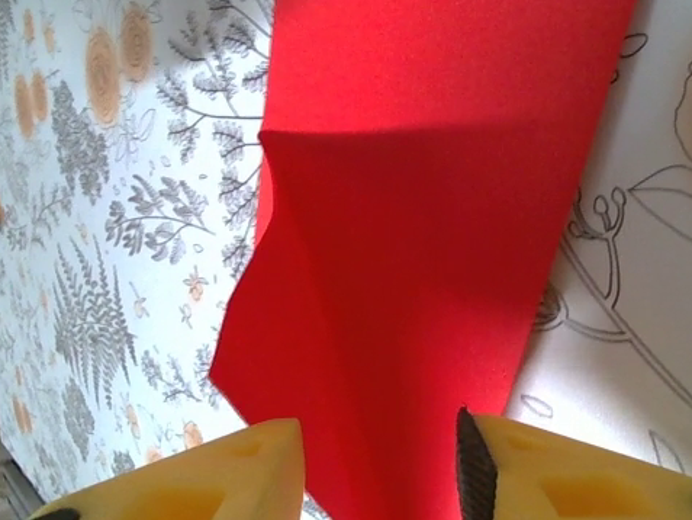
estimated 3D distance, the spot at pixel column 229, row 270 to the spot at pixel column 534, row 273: 117 millimetres
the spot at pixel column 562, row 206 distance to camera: 97 millimetres
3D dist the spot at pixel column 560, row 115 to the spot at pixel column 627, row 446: 58 millimetres
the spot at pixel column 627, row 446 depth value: 96 millimetres
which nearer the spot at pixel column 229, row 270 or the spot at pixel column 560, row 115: the spot at pixel column 560, row 115
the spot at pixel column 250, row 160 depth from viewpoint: 171 millimetres
